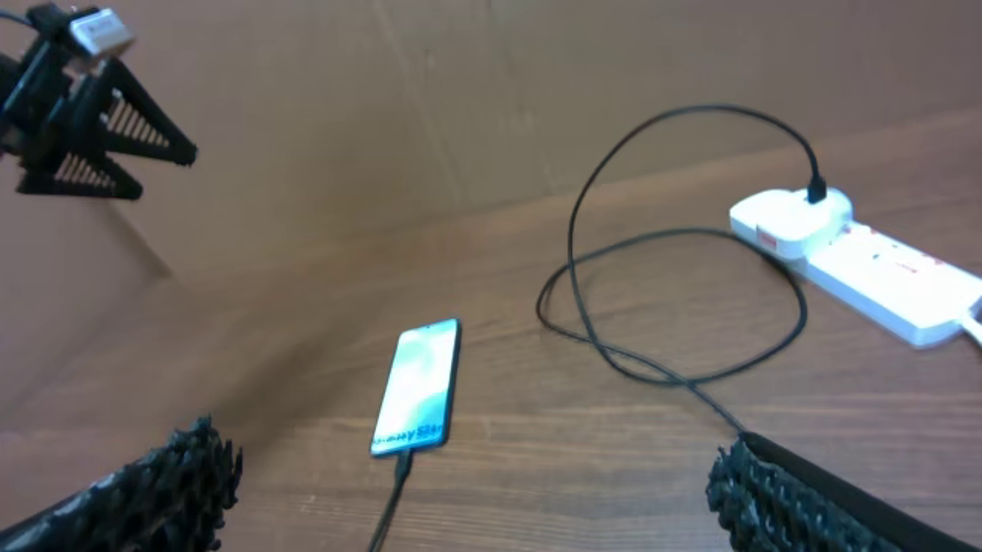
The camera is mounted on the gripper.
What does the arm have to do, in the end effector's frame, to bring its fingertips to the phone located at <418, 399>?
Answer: Move the gripper 6.8 centimetres to the left, 23.6 centimetres down and 31.2 centimetres forward.
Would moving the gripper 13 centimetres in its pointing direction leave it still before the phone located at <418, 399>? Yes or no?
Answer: yes
